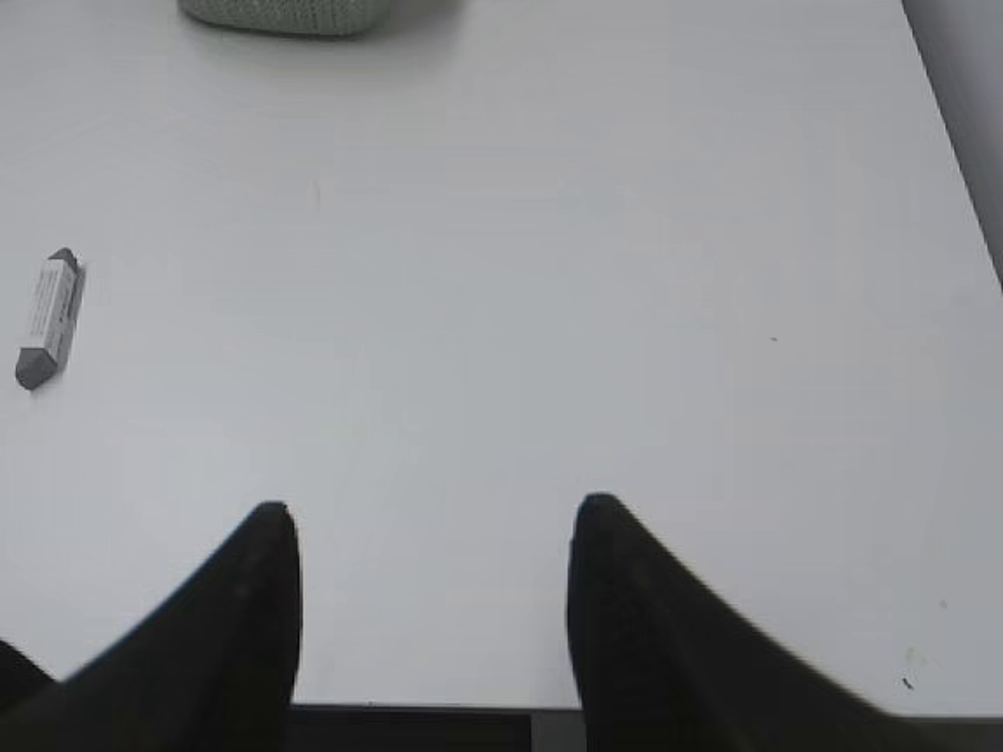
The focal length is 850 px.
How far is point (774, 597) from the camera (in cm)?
32.8
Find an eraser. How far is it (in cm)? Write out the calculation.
Location: (46, 340)
Opposite edges: (33, 389), (68, 250)
Size in pixels = √((68 - 33)² + (389 - 250)²) = 143 px
Actual size ≈ 6.3 cm
Depth = focal length · actual size / size in pixels = 850 · 6.3 / 143 = 37.4 cm
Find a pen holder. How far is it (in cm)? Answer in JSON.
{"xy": [328, 25], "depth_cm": 45.0}
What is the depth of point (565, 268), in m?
0.40
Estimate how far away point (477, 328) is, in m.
0.38
